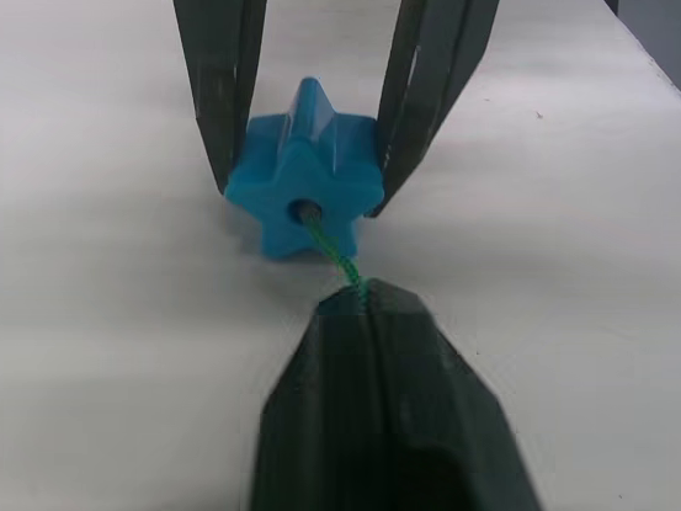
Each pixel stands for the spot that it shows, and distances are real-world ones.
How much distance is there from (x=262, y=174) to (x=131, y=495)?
6.6 centimetres

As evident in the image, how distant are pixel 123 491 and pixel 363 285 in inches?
2.32

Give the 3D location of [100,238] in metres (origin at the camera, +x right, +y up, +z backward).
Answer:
(-0.063, 0.005, -0.125)

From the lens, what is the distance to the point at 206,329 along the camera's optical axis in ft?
0.356

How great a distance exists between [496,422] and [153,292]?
0.273ft

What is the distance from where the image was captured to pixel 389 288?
0.092 metres

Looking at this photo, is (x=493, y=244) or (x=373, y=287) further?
(x=493, y=244)

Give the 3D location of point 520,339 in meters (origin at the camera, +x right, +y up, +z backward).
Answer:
(0.041, -0.019, -0.111)

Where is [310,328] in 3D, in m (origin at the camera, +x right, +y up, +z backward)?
(-0.005, -0.012, -0.078)

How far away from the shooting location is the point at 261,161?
0.101 metres

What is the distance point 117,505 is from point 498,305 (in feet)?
0.296

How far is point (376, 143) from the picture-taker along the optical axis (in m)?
0.105

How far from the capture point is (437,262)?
12.4cm

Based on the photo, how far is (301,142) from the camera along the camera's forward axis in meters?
0.091

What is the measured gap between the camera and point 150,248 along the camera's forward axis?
123 mm

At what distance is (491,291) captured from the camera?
0.119 m

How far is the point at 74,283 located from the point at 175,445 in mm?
51

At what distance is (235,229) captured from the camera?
0.418 ft

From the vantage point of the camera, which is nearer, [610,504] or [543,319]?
[610,504]

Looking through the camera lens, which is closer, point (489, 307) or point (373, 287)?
point (373, 287)

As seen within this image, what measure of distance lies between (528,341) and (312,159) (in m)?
0.064
